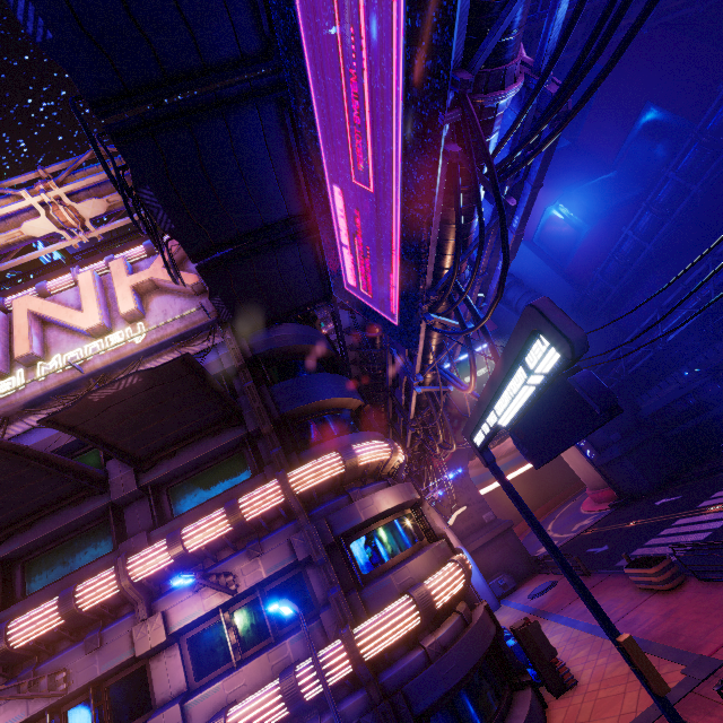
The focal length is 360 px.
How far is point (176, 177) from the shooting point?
937 centimetres

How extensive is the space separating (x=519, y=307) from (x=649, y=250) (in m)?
11.9

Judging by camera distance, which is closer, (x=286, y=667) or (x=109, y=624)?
(x=286, y=667)

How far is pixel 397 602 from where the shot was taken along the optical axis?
33.1ft

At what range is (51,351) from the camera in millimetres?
14492

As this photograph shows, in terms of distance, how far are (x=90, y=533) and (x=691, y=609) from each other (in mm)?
20162

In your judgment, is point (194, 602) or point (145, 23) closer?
point (145, 23)

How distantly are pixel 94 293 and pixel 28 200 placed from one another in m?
4.50

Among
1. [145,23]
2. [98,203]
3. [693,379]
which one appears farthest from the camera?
[693,379]

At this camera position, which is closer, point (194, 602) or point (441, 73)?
point (441, 73)

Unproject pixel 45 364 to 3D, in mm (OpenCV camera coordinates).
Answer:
(-12412, 111, 14211)

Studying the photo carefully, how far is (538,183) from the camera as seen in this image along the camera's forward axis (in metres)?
8.34

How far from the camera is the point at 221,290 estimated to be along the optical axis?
12781 millimetres

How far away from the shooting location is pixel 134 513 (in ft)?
41.3

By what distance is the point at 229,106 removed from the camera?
27.6 feet

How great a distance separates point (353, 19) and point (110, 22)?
4.71 m

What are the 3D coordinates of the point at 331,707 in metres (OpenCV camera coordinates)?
(-0.71, 8.24, 8.60)

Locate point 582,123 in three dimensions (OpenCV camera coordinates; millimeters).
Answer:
(23712, -25531, 38812)

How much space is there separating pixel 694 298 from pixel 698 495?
12732 millimetres

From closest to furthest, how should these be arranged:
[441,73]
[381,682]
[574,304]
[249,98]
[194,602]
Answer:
1. [441,73]
2. [249,98]
3. [381,682]
4. [194,602]
5. [574,304]

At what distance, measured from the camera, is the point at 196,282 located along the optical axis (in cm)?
1490

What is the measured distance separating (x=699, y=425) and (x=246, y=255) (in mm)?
36830

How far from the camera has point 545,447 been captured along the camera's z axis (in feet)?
19.4
